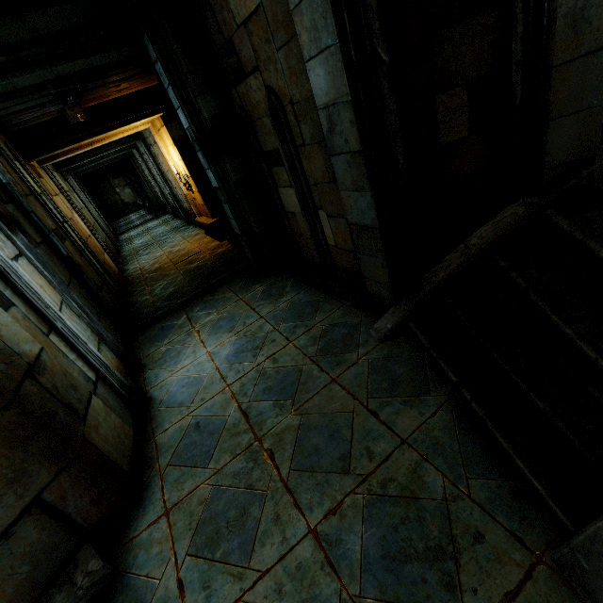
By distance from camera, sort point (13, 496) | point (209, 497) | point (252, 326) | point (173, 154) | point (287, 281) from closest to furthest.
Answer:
point (13, 496), point (209, 497), point (252, 326), point (287, 281), point (173, 154)

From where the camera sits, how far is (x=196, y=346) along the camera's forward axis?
15.1 feet

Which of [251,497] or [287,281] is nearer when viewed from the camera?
[251,497]

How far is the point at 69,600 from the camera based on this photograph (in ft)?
6.73

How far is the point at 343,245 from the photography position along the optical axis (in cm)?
401

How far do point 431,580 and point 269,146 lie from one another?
15.2 ft

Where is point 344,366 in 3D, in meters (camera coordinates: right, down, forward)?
(0.46, 0.70, 3.26)

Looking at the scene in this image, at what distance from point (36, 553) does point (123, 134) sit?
9723mm

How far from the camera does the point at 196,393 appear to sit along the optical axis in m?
3.72

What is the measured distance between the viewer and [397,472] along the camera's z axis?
2229mm

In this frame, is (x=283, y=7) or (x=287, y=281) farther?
(x=287, y=281)

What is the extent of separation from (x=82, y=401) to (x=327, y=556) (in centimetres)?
238

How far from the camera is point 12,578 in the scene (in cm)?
201

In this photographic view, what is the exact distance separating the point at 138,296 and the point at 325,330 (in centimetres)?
581

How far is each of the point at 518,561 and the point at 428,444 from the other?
77cm

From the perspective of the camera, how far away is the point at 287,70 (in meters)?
3.06

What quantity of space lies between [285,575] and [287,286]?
12.5ft

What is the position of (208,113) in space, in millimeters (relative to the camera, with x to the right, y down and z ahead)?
(-1326, -2686, 4309)

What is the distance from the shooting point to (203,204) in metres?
9.22

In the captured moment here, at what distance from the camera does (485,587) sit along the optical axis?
1.62m

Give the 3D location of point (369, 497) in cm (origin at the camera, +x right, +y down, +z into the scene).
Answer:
(49, 140, 216)

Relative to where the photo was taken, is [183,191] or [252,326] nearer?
[252,326]

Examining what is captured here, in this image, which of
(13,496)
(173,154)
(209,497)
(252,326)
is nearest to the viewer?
(13,496)
